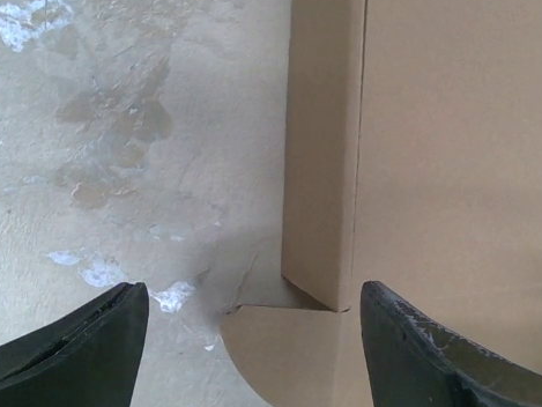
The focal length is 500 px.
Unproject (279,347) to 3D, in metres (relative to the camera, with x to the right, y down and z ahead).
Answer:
(0.004, 0.064, 0.220)

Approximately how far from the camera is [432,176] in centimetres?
21.6

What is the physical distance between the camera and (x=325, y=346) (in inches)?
8.30

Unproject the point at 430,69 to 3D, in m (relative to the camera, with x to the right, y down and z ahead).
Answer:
(0.067, -0.056, 0.208)

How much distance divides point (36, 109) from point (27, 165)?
24mm

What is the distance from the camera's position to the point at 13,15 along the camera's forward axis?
0.200 metres

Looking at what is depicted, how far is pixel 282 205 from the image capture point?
257 millimetres

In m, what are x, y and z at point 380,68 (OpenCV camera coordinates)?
(0.044, -0.054, 0.199)

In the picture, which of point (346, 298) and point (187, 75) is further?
point (187, 75)

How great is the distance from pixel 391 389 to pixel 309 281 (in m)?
0.121

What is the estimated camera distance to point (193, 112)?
0.766 feet

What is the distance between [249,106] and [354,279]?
0.097 metres

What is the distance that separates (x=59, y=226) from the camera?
0.715ft

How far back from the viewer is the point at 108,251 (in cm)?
22.7

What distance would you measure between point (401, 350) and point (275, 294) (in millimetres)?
165

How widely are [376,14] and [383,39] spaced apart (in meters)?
0.010

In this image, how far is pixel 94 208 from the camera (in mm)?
223

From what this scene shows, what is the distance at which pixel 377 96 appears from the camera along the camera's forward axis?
0.657 feet

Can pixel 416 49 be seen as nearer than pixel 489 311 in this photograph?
Yes

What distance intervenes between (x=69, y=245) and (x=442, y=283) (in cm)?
16.9
